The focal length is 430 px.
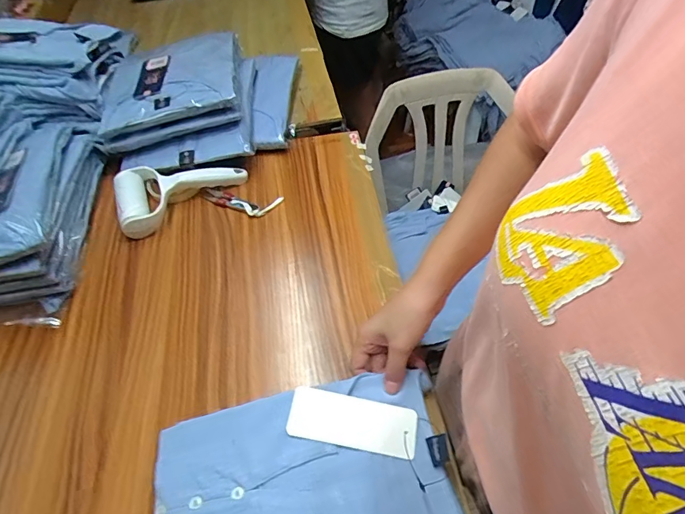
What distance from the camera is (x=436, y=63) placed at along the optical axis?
177.2 centimetres

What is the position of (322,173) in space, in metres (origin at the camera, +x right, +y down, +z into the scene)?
(-0.032, -0.137, 0.697)

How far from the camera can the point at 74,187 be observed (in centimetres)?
59.4

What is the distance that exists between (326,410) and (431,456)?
0.345 feet

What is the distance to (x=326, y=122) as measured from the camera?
2.465 feet

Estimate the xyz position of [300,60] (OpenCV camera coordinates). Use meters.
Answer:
(-0.086, -0.400, 0.870)

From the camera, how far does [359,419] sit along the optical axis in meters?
0.41

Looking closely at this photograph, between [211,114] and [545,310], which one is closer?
[545,310]

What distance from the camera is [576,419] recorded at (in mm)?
182

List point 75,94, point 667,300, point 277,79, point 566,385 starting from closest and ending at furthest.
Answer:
point 667,300
point 566,385
point 75,94
point 277,79

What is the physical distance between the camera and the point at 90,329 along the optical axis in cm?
52.6

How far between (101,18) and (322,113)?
922mm

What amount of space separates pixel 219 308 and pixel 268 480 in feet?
0.76

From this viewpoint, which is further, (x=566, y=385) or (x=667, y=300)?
(x=566, y=385)

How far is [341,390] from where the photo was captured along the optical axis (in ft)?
1.40

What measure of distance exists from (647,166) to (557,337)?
77mm

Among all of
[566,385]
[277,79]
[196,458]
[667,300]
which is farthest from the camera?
[277,79]

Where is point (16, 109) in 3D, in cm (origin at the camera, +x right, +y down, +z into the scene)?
(-46.9, -21.3, 61.6)

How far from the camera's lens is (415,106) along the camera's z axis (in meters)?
1.05

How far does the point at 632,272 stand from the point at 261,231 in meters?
0.51

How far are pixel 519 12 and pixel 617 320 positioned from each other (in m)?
2.02

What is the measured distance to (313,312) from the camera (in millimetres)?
531

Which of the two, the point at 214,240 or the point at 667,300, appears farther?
the point at 214,240
